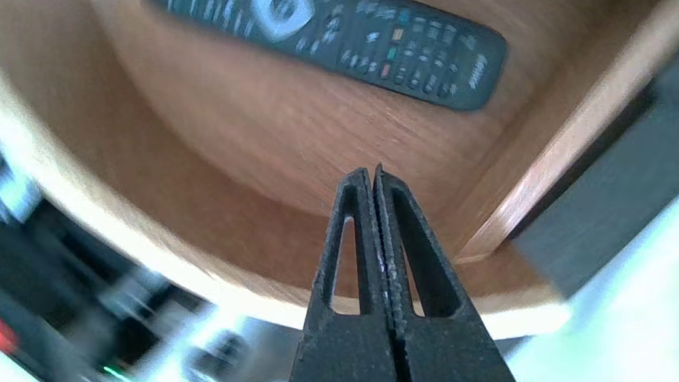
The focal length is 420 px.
Question: Depth estimate for pixel <236, 8>, please. I need it in mm. Answer in a sentence.
Answer: From where the picture was taken, pixel <236, 8> is about 245 mm away.

Question: Guess how far pixel <473, 18> is from the lens. I need it in mm. Answer in a sentence.
Answer: The depth at pixel <473, 18> is 244 mm.

Question: How far apart are pixel <235, 25> and pixel <473, 18> in real space, point to point? I need it in mm. Answer in a sentence.
Answer: As the crow flies, pixel <235, 25> to pixel <473, 18> is 138 mm.

Question: what depth is pixel <235, 25> at
I need it in mm. Answer in a sentence.
Answer: Measured from the camera, pixel <235, 25> is 247 mm away.

Question: What distance separates pixel <264, 34> from the camera? I need it in mm. Answer in a sentence.
Answer: The range from the camera to pixel <264, 34> is 248 mm.

Question: please estimate depth for pixel <10, 364>
I need it in mm. Answer in a sentence.
Answer: Pixel <10, 364> lies at roughly 241 mm from the camera.

Question: Could you check if pixel <181, 38> is closer to the camera than 200 mm? Answer yes or no.
Answer: no

Question: Kindly provide the distance between pixel <236, 8> and pixel <264, 34>. I need it in mm. Answer in a sentence.
Answer: The distance separating pixel <236, 8> and pixel <264, 34> is roughly 22 mm.

